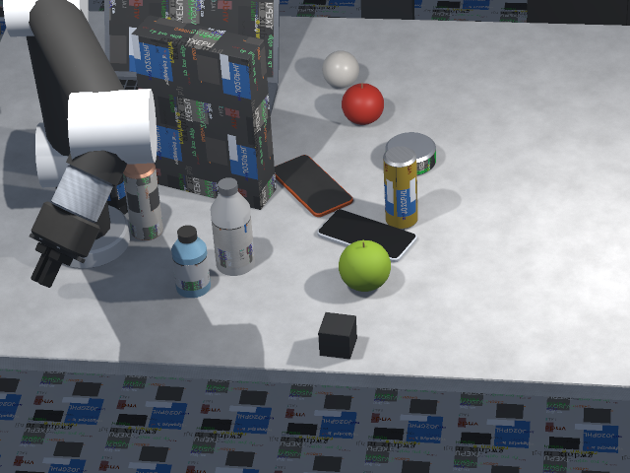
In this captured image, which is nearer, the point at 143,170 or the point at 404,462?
the point at 143,170

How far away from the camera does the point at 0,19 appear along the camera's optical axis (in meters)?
5.153

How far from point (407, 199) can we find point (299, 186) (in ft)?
0.711

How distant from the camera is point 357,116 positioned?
11.435 ft

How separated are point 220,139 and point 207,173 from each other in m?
0.086

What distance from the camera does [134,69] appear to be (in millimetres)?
3646

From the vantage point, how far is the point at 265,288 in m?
3.200

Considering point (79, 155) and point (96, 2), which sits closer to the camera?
point (79, 155)

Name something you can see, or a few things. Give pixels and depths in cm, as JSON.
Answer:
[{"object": "box", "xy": [208, 107], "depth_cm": 326.3}, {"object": "phone", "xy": [366, 229], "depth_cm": 328.8}]

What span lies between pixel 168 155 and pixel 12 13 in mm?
521

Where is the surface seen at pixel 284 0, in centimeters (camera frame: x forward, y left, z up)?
(515.2, 7.6, 59.6)

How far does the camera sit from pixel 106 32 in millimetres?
3638

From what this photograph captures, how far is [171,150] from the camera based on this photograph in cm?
335.7

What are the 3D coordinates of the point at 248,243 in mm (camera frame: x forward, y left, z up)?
(3202, 104, -12)

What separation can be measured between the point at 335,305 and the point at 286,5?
2.094 meters

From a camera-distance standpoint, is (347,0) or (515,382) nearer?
(515,382)

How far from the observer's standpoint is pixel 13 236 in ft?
10.932

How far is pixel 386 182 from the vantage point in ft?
10.652
